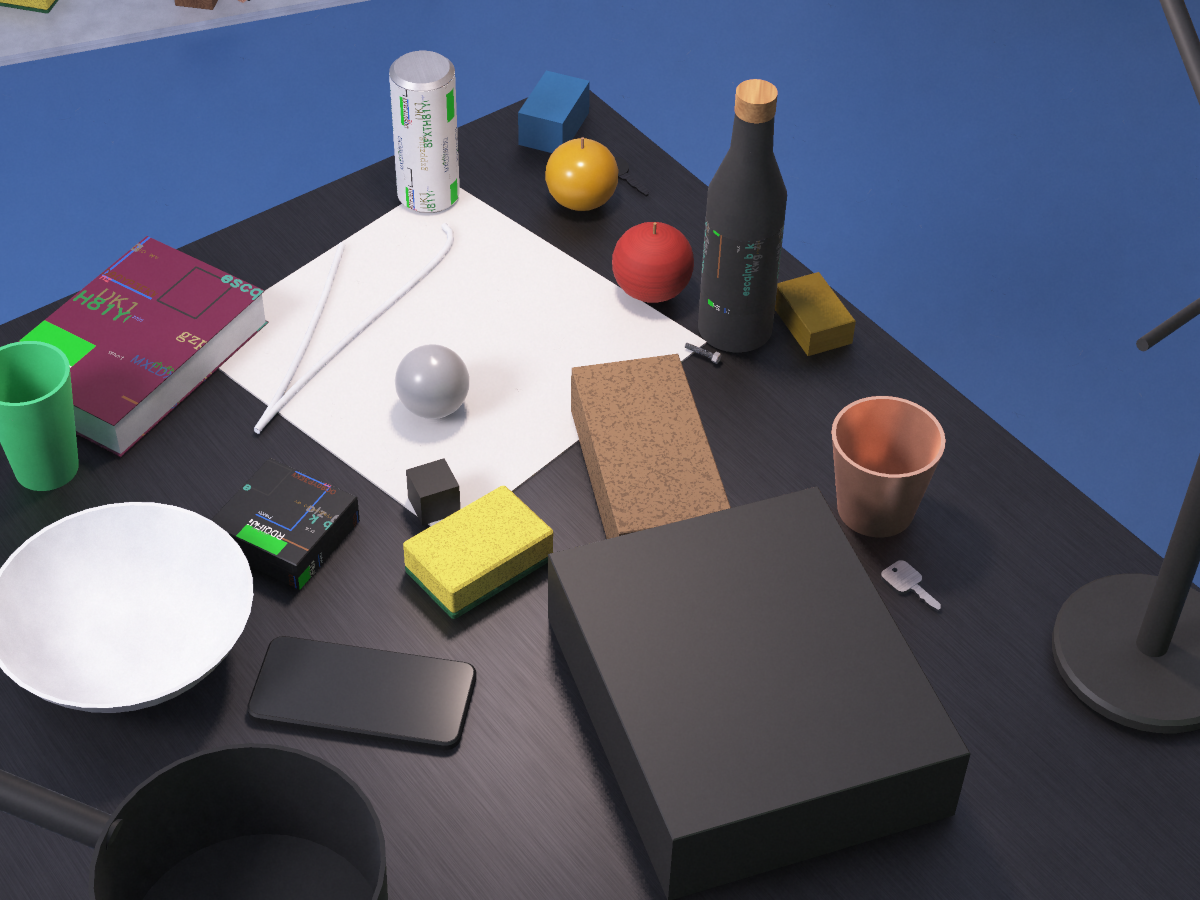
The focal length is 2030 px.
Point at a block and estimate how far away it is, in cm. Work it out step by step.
Position in the image: (553, 111)
Edge pixels: (523, 105), (583, 120)
Apparent span = √((583 - 523)² + (120 - 105)²) = 62 px
Actual span ≈ 5.7 cm
Distance = focal length · actual span / apparent span = 2030 · 5.7 / 62 = 186.6 cm
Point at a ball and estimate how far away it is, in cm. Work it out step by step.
Position in the image: (432, 381)
Edge pixels: (395, 381), (469, 381)
Apparent span = 469 - 395 = 74 px
Actual span ≈ 5.5 cm
Distance = focal length · actual span / apparent span = 2030 · 5.5 / 74 = 150.9 cm
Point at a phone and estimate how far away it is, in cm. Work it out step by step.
Position in the image: (363, 692)
Edge pixels: (258, 677), (468, 708)
Apparent span = √((468 - 258)² + (708 - 677)²) = 212 px
Actual span ≈ 14.5 cm
Distance = focal length · actual span / apparent span = 2030 · 14.5 / 212 = 138.8 cm
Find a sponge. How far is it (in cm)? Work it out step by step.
Position in the image: (478, 551)
Edge pixels: (420, 586), (536, 515)
Apparent span = √((536 - 420)² + (586 - 515)²) = 136 px
Actual span ≈ 9.7 cm
Distance = focal length · actual span / apparent span = 2030 · 9.7 / 136 = 144.8 cm
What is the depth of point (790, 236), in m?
2.702
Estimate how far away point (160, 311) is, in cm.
157.7
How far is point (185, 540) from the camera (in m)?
1.420
